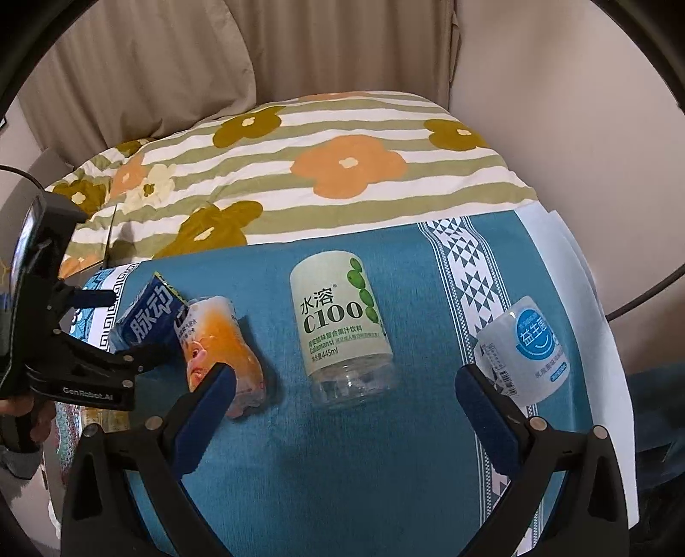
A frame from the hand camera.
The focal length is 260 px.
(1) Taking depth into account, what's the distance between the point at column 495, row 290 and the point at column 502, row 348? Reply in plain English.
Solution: It comes to 0.093 meters.
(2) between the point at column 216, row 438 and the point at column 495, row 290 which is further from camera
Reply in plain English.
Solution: The point at column 495, row 290 sits farther back.
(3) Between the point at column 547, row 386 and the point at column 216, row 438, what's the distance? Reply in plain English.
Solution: About 0.267 meters.
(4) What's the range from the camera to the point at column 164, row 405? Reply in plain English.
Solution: Roughly 0.194 meters from the viewpoint.
